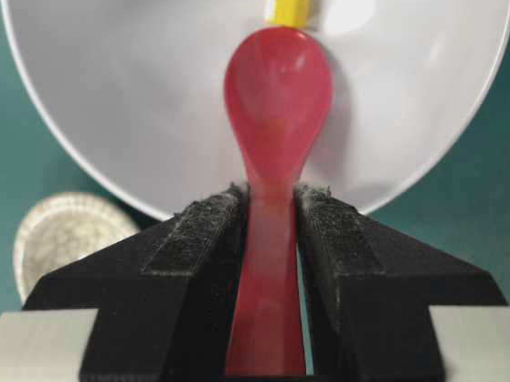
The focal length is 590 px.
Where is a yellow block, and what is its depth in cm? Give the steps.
Pixel: (289, 5)
Endpoints: (268, 2), (313, 8)
Apparent size = √((313 − 268)² + (8 − 2)²) = 45 px
True size ≈ 1.7 cm
Depth = focal length × true size ÷ apparent size = 590 × 1.7 ÷ 45 = 22.3 cm
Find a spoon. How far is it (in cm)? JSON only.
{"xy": [277, 108], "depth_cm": 20.6}
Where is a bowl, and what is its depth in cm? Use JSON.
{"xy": [130, 80], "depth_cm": 21.7}
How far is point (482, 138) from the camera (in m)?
0.237
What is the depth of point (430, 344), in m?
0.076
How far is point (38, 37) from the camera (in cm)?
19.0
